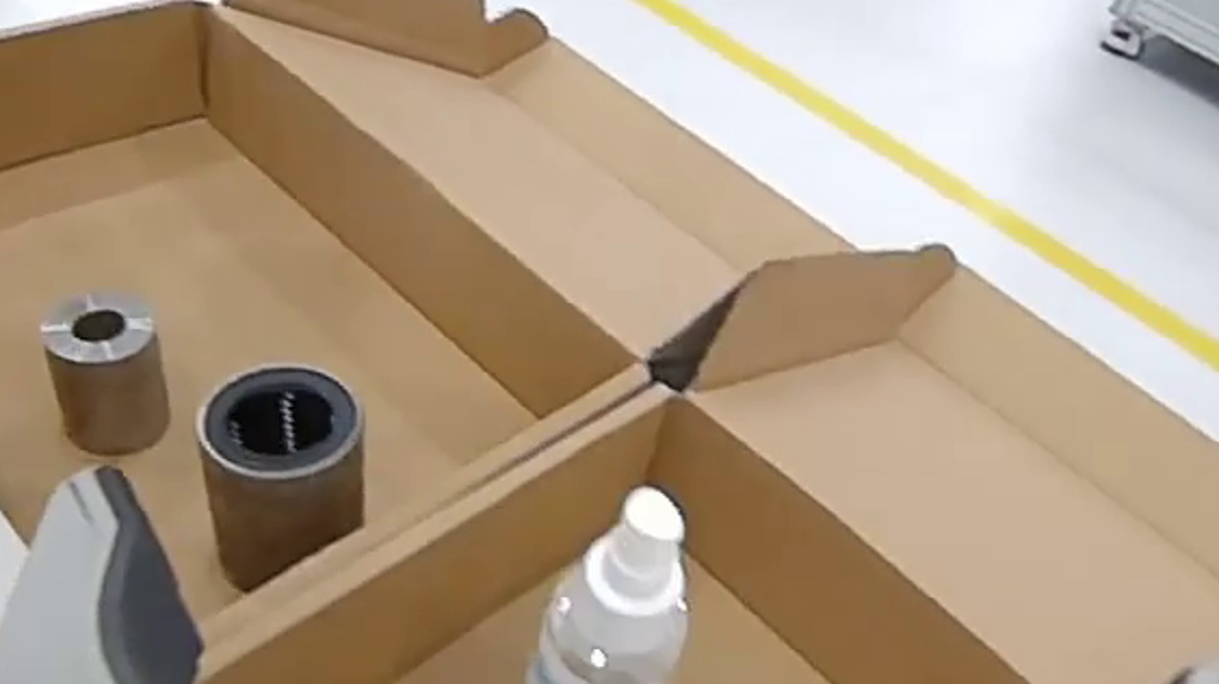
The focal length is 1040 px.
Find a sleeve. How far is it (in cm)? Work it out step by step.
Pixel: (293, 475)
Edge pixels: (207, 488), (364, 459)
Apparent span = sqrt((364 - 207)^2 + (488 - 459)^2) = 160 px
Actual span ≈ 4.9 cm
Depth = focal length * actual span / apparent span = 1040 * 4.9 / 160 = 31.9 cm
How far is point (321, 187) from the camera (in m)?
0.49
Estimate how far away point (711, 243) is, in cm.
60.5
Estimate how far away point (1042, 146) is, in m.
2.17
